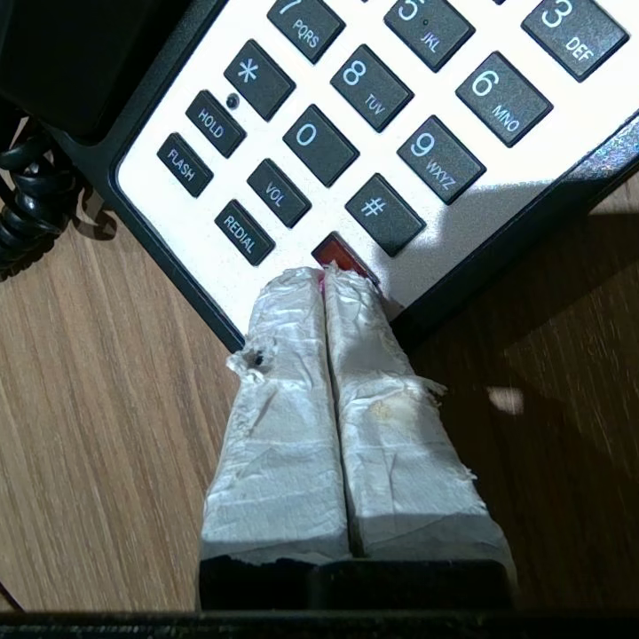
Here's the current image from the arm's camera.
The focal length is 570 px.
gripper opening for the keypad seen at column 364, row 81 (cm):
1.0
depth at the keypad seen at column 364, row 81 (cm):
11.8
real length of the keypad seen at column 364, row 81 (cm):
1.5
